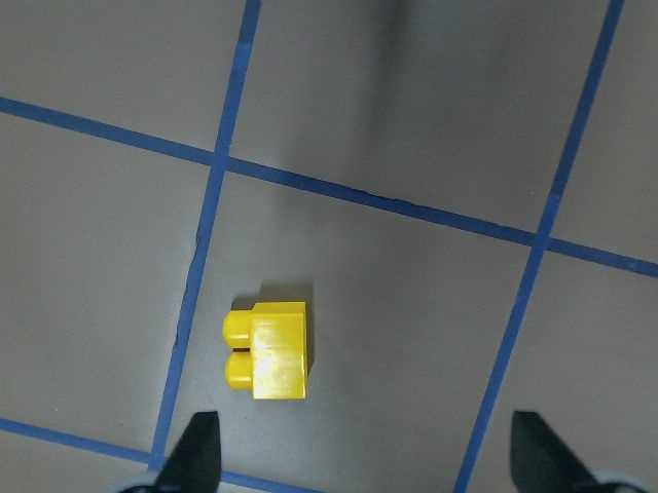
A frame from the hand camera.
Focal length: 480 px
What is the depth value of point [44, 226]? Use a full sentence.
=> Point [44, 226] appears at a camera distance of 31.9 cm.
Next: point [135, 454] or point [140, 47], which is closer to the camera? Use a full sentence.
=> Checking point [135, 454] against point [140, 47], the one with less depth is point [140, 47].
What's the camera's distance to point [240, 364]? Use a full sentence.
=> The distance from the camera to point [240, 364] is 31.6 cm.
camera to point [403, 384] distance pls
Use a full sentence.
=> Seen from the camera, point [403, 384] lies at a depth of 34.6 cm.
depth from camera for point [35, 144]
Use a full sentence.
=> The range from the camera to point [35, 144] is 31.0 cm.
Need depth of point [128, 129] from the camera. Use a full sentence.
=> Point [128, 129] is at a depth of 31.0 cm.
Please determine how far apart point [44, 226] and point [35, 144] are. Use a full sentence.
=> The real-world distance between point [44, 226] and point [35, 144] is approximately 5.4 cm.
